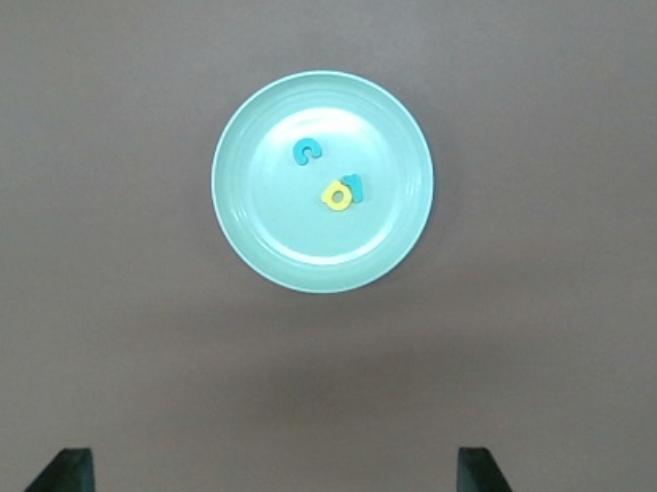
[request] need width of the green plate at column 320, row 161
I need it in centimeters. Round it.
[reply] 20 cm
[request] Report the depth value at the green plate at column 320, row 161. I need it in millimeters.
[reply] 561 mm
